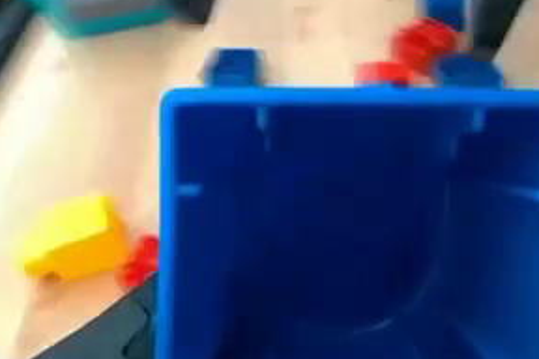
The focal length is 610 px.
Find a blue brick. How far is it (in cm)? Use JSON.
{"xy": [234, 68], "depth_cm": 41.8}
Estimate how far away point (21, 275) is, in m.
0.353
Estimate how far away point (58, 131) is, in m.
0.447
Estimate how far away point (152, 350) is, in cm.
6.4
